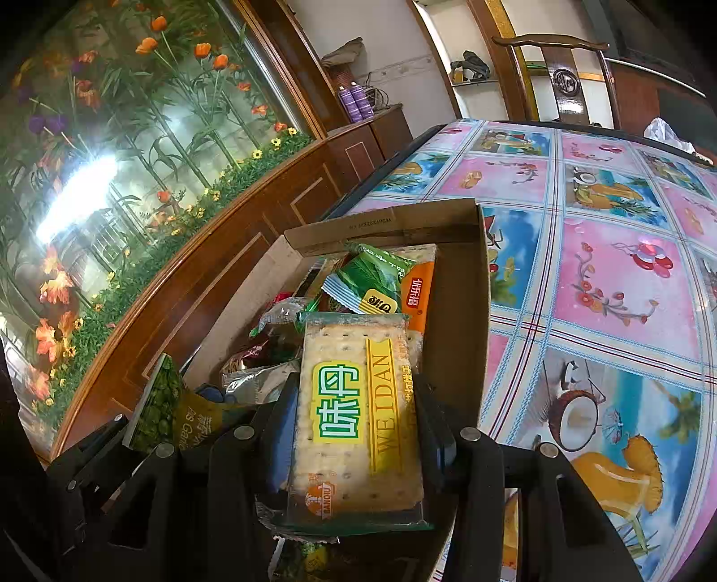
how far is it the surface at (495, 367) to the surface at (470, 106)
Around 1.502 m, point to point.
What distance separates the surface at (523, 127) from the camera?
0.360 m from the camera.
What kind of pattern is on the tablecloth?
Pink and blue squares with fruit, flower and beach pictures
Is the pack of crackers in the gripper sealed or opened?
Sealed
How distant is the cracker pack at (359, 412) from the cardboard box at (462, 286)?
The distance is about 0.121 m.
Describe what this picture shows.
A black gripper holds a clear pack of crackers over a cardboard box of packaged snacks, next to a table with a colourful cloth and a wall panel decorated with flowers.
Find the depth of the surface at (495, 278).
0.181 m, roughly.
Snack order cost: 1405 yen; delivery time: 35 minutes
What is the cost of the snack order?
1405 yen
